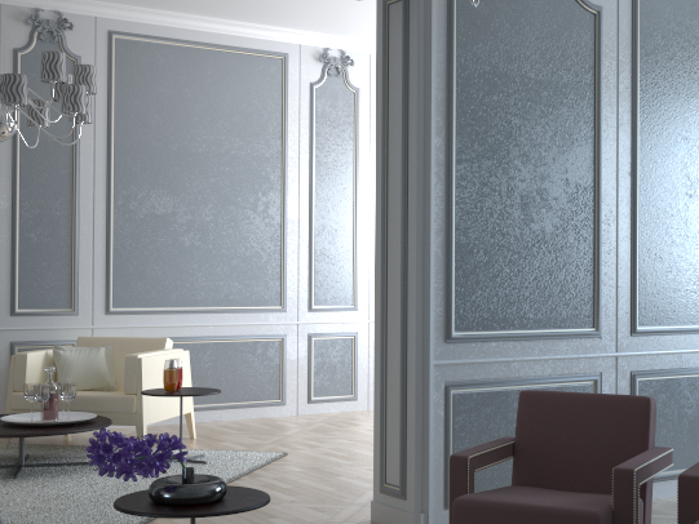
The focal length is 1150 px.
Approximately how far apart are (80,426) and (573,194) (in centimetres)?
275

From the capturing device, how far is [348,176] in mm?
8484

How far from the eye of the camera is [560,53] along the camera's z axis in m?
4.80

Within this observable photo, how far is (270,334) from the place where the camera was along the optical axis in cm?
816

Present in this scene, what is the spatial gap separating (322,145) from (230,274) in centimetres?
118

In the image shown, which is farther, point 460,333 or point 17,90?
point 17,90

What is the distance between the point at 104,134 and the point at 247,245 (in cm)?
123

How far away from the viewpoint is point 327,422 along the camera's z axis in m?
7.84

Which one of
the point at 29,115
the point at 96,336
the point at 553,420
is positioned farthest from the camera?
the point at 96,336

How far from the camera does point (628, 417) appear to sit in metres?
3.53

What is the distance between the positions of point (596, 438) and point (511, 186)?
1.40 m

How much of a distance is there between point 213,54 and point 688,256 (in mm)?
3984

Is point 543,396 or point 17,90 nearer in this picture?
point 543,396

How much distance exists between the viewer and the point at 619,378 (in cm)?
495

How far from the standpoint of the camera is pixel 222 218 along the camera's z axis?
7987 mm

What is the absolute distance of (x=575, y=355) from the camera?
15.8ft

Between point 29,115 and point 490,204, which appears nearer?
point 490,204

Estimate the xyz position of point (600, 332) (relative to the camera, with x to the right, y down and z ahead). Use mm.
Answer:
(1083, 305, 4880)

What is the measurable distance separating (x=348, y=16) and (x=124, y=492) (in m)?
3.75

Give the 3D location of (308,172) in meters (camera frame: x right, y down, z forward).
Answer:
(-0.29, -0.65, 8.31)

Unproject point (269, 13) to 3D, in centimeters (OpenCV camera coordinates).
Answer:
(-53, -165, 770)

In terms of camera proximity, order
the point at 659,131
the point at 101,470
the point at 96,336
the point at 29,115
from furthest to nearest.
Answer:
the point at 96,336 > the point at 29,115 > the point at 659,131 > the point at 101,470

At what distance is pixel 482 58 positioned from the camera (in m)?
4.59
